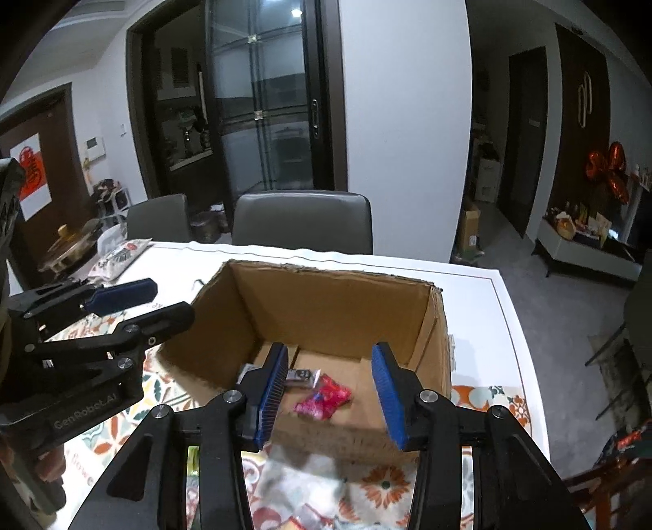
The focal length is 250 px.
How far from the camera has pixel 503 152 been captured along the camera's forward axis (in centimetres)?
231.8

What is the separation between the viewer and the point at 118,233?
583mm

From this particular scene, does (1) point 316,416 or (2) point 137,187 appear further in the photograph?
(2) point 137,187

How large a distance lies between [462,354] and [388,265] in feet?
0.804

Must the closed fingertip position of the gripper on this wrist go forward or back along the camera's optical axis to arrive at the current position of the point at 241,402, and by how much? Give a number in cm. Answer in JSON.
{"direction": "back", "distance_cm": 5.5}

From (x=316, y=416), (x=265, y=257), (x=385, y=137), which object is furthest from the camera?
(x=385, y=137)

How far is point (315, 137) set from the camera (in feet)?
3.792

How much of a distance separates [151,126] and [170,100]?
681mm

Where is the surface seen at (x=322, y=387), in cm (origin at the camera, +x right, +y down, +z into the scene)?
(-0.8, 12.9, 28.5)

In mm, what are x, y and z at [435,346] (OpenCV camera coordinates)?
(90, 56, 196)

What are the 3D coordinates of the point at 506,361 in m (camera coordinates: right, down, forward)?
(0.272, 0.123, 0.303)

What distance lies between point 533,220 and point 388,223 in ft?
5.734

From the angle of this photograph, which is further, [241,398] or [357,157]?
[357,157]

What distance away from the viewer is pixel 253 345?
1.125 ft

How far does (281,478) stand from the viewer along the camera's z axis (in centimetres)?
21.1

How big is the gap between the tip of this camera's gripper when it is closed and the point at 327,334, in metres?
0.182

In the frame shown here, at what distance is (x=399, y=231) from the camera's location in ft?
4.254

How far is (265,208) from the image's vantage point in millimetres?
611

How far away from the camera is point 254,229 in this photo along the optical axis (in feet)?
2.056

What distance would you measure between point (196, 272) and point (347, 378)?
432mm

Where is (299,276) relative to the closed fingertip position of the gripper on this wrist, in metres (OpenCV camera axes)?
(-0.032, -0.041, 0.128)

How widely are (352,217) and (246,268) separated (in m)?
0.352

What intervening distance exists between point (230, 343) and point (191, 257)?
0.410 m

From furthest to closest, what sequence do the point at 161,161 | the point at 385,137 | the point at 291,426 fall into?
the point at 161,161 → the point at 385,137 → the point at 291,426

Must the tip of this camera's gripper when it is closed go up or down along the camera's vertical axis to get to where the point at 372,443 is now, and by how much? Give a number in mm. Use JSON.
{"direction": "down", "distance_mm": 75}

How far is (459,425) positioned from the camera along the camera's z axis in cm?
6.5

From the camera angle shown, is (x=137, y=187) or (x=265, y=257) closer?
(x=265, y=257)
